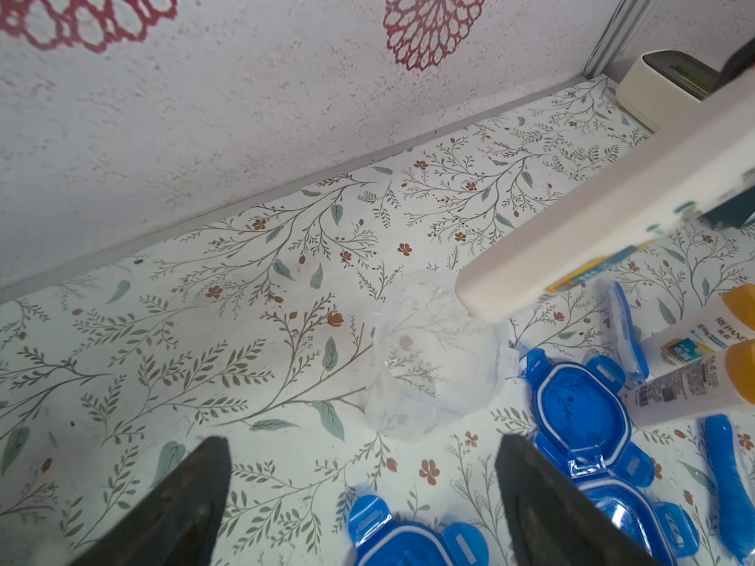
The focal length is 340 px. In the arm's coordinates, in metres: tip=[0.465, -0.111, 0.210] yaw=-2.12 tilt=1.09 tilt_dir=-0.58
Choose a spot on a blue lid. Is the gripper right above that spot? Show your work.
Blue lid: at (387, 542)
Going straight down, the gripper lands at: (355, 493)
Error right in the picture: about 0.025 m
Error up in the picture: about -0.027 m
Picture right, in the arm's axes = (cos(yaw), sin(yaw)) = (cos(-2.12), sin(-2.12)) = (-0.522, -0.853)
Picture up, in the arm's axes = (-sin(yaw), cos(yaw)) = (0.853, -0.522)
Move = error right * picture right + error up * picture up = 0.025 * (-0.522, -0.853) + (-0.027) * (0.853, -0.522) = (-0.036, -0.007) m
Target = tip + move = (0.465, -0.111) + (-0.036, -0.007) = (0.429, -0.118) m
Length of the move = sqrt((-0.036)^2 + (-0.007)^2) = 0.037 m
Lined up (within 0.02 m)? 0.037 >= 0.02, so no
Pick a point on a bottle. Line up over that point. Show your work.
Bottle: at (742, 376)
Going straight down, the gripper lands at: (355, 493)
Error right in the picture: about 0.260 m
Error up in the picture: about 0.060 m
Picture right, in the arm's axes = (cos(yaw), sin(yaw)) = (cos(-2.12), sin(-2.12)) = (-0.522, -0.853)
Picture up, in the arm's axes = (-sin(yaw), cos(yaw)) = (0.853, -0.522)
Move = error right * picture right + error up * picture up = 0.260 * (-0.522, -0.853) + 0.060 * (0.853, -0.522) = (-0.085, -0.253) m
Target = tip + move = (0.465, -0.111) + (-0.085, -0.253) = (0.380, -0.364) m
Length of the move = sqrt((-0.085)^2 + (-0.253)^2) = 0.267 m
Lined up already (within 0.02 m)? 0.267 >= 0.02, so no
